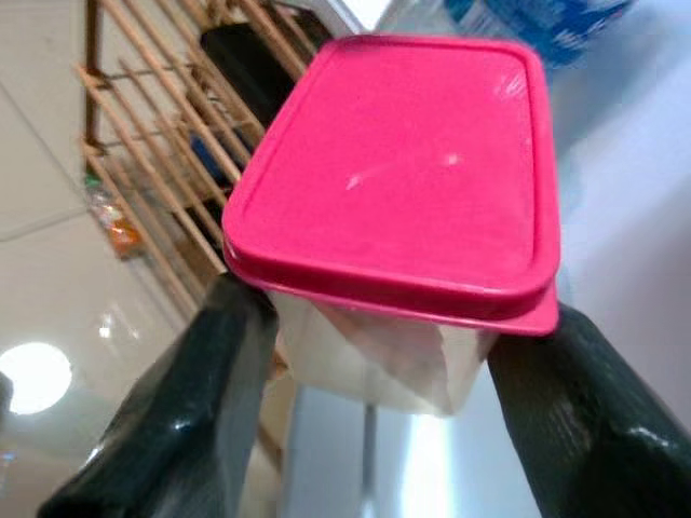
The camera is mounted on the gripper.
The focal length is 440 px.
Q: Teleop here, how wide is the pink-lidded container so I can set the jaws? In centimeters, please.
A: Roughly 6.1 cm
Q: How far back from the lens is the pink-lidded container? In centimeters, please.
A: Roughly 8.4 cm
Q: What is the true length of the pink-lidded container, not its size in pixels? In centimeters, please.
A: Roughly 10.3 cm
